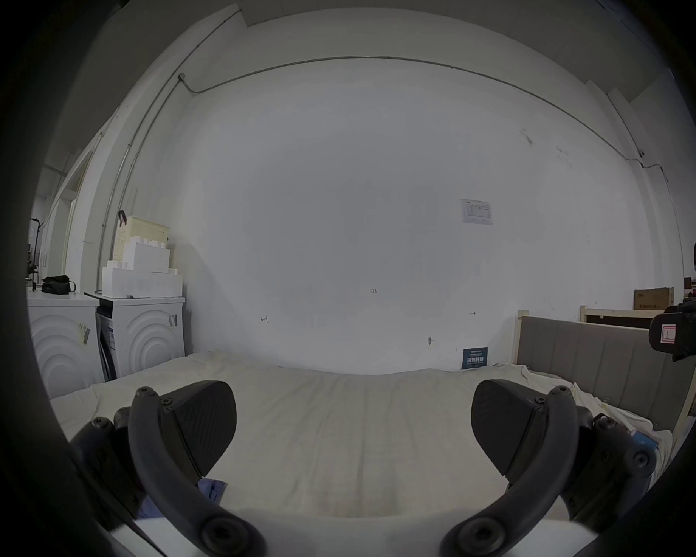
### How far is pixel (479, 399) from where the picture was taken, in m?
Approx. 0.078 m

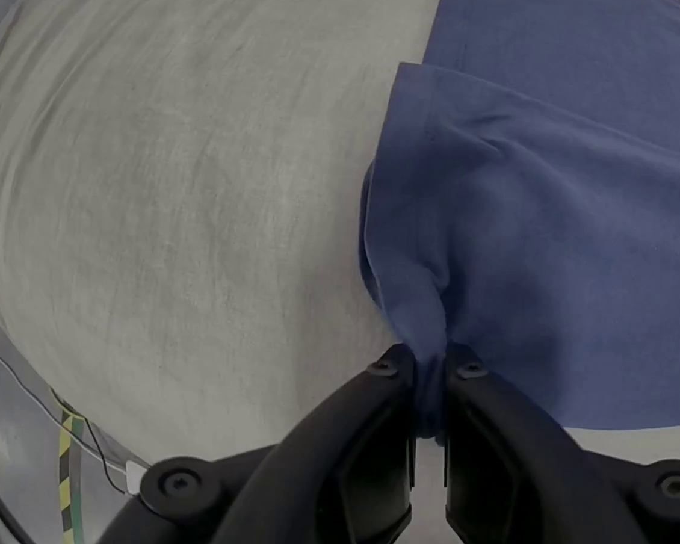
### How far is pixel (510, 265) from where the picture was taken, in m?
Approx. 0.120 m

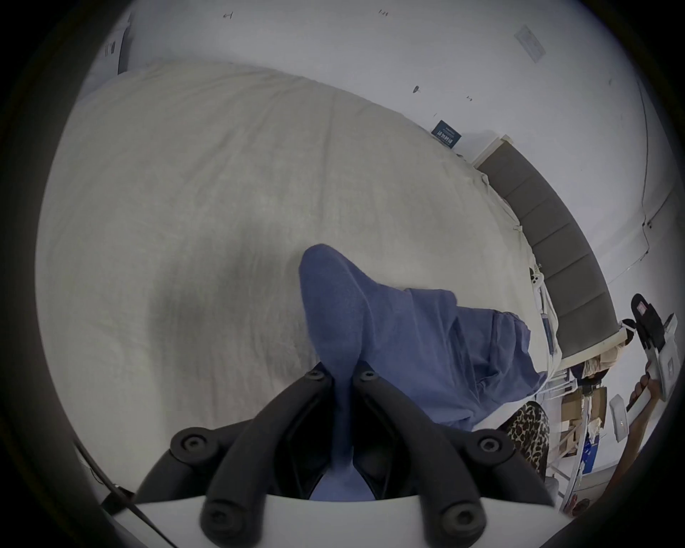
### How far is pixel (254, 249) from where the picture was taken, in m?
Approx. 0.159 m

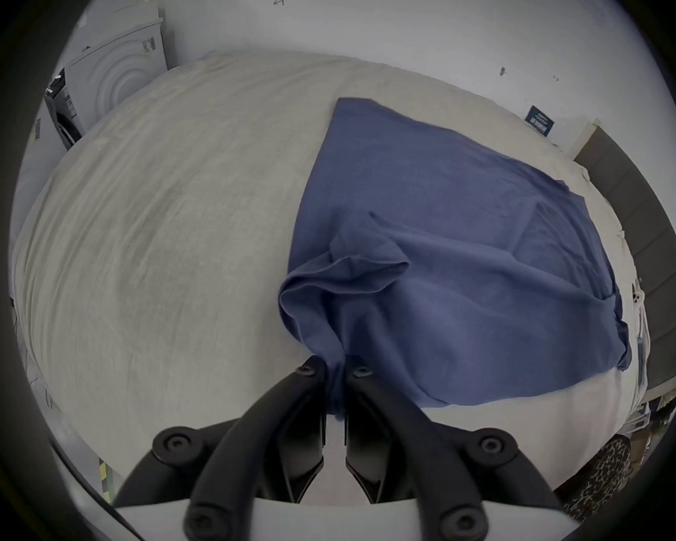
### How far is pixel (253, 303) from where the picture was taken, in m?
Approx. 0.127 m

